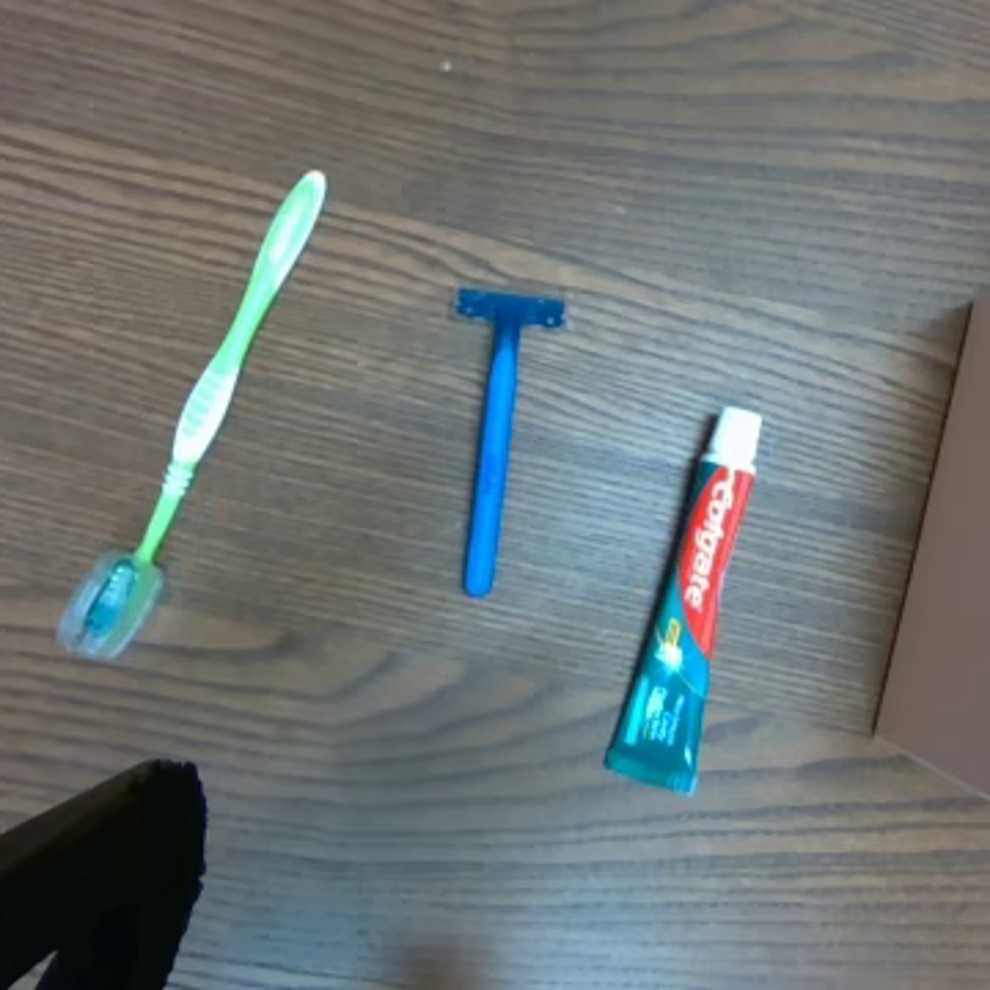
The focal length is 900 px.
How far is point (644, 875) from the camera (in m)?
0.343
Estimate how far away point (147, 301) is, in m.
0.323
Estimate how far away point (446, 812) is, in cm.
33.2
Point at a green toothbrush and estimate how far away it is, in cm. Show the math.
Pixel: (111, 606)
Edge pixels: (84, 656), (323, 204)
Apparent span = √((323 - 84)² + (656 - 204)²) = 511 px
Actual span ≈ 18.1 cm
Depth = focal length × actual span / apparent span = 900 × 18.1 / 511 = 31.9 cm
